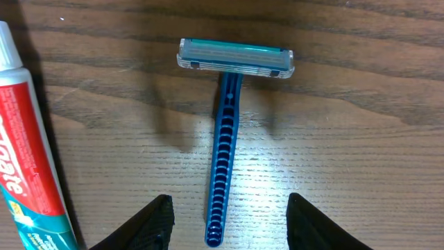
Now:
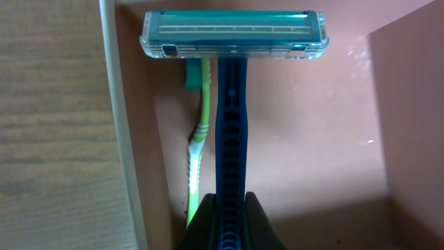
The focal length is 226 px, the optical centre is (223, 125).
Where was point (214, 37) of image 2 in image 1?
moved
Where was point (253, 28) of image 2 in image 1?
moved
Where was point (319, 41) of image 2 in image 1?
moved
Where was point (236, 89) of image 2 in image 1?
moved
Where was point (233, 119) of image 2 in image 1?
moved
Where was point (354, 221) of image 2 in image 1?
out of view
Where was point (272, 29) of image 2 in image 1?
moved
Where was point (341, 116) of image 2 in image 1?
out of view
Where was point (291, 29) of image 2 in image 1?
moved
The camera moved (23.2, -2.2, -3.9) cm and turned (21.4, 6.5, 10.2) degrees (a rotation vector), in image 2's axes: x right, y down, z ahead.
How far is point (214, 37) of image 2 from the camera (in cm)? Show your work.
Match in image 1: it moved, so can't triangulate
Estimated depth ≈ 6.7 cm
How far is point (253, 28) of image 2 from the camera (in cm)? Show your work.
Match in image 1: it moved, so can't triangulate
Estimated depth ≈ 6.7 cm
